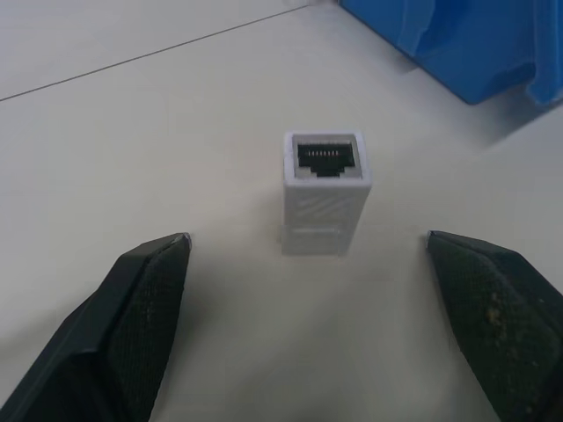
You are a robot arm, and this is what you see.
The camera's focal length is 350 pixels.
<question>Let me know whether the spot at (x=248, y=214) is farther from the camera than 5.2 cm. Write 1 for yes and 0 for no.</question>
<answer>1</answer>
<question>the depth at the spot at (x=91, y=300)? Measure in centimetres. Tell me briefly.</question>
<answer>The depth at the spot at (x=91, y=300) is 6.3 cm.</answer>
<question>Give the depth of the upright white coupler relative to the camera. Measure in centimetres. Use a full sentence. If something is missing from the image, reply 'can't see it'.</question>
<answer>The image puts the upright white coupler at a depth of 8.1 cm.</answer>
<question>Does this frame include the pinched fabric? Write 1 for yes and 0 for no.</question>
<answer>0</answer>
